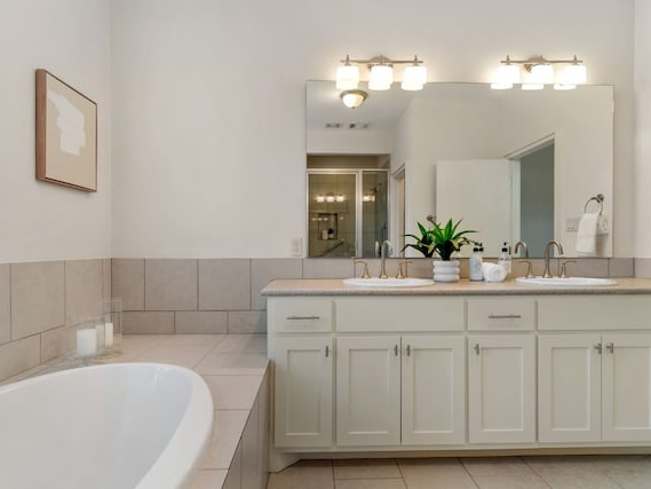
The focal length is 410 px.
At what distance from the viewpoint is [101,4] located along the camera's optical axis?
232cm

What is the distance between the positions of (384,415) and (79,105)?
2126 millimetres

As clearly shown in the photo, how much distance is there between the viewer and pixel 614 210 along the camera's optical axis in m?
2.55

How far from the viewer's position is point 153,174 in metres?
2.44

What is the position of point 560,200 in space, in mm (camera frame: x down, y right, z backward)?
(-266, 1431, -2522)

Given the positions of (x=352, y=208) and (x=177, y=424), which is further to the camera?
(x=352, y=208)

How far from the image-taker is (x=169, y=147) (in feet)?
7.99

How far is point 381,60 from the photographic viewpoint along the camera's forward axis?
8.02 ft

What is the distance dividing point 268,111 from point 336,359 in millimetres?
1488

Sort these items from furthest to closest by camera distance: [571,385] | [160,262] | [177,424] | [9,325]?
[160,262]
[571,385]
[9,325]
[177,424]

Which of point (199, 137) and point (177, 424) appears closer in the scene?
point (177, 424)

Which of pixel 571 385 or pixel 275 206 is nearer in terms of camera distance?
pixel 571 385

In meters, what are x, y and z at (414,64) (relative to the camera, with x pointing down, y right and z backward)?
(-1.08, 0.53, -2.47)

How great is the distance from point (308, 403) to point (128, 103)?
198 cm

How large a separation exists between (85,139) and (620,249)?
10.3 ft

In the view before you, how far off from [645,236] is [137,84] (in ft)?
10.4

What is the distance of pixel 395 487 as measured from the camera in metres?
1.82

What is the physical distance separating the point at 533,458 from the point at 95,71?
10.1 feet

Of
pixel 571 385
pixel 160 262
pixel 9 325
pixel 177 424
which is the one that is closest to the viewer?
pixel 177 424

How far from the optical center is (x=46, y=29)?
5.96 feet

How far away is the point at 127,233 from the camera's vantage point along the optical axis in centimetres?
243

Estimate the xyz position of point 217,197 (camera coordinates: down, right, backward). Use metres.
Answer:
(-0.28, -0.64, -2.45)

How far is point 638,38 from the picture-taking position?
2.54m
